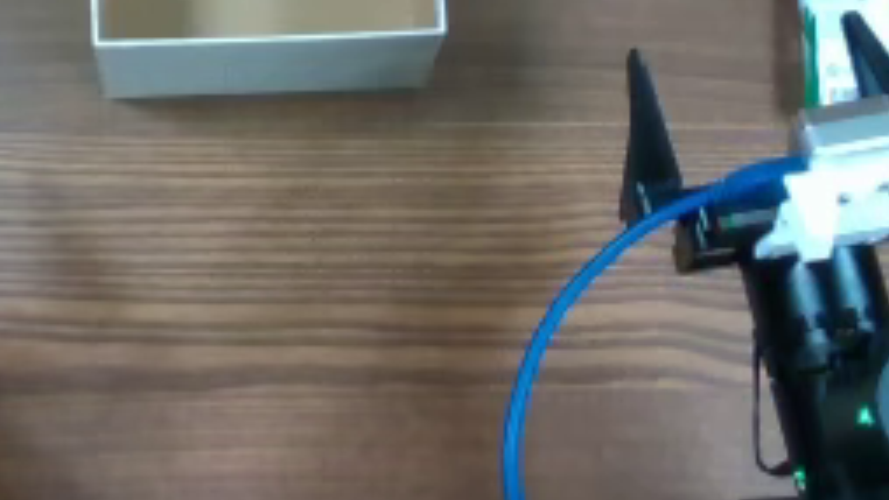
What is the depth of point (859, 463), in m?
0.626
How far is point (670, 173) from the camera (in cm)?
69.3
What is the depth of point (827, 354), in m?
0.665
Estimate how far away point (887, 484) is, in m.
0.609
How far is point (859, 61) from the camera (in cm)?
73.6
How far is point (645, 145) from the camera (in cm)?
70.5
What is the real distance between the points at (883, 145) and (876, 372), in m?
0.166
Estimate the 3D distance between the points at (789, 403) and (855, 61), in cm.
16.6
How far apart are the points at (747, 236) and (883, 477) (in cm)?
11.2
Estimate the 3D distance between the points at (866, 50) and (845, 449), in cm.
18.7
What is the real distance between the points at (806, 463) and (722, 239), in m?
0.098
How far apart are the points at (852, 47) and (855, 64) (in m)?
0.008
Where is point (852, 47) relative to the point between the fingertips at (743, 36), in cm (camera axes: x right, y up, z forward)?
4.9, -0.5, -0.3
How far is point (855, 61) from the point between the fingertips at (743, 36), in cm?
5.2
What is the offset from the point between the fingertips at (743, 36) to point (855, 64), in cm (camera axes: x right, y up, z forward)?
5.1, -1.3, -0.2
